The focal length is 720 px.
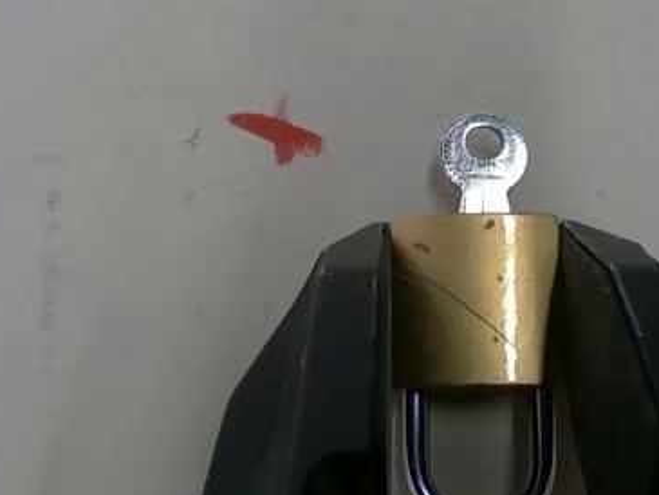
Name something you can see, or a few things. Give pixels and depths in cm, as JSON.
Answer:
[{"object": "key", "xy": [484, 159], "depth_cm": 10.0}, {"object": "brass padlock", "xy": [473, 306], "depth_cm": 8.7}]

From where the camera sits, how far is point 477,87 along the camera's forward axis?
0.339ft

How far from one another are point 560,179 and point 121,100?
67mm

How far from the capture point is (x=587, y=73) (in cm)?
10.1

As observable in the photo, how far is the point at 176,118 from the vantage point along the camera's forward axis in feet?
0.355

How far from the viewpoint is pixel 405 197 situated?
100 mm

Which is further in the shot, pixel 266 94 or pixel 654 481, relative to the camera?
pixel 266 94

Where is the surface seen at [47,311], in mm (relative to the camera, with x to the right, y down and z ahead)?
(-38, 9, 101)

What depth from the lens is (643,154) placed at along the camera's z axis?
0.315ft

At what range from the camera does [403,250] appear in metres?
0.090

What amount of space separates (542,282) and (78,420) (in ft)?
0.200

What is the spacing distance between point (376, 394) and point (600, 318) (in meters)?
0.027

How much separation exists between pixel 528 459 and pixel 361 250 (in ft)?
0.112

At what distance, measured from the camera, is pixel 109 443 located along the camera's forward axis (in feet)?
0.300

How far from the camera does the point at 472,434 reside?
87mm

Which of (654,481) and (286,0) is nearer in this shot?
(654,481)

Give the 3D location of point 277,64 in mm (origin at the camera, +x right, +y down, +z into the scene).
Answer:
(-8, -28, 109)
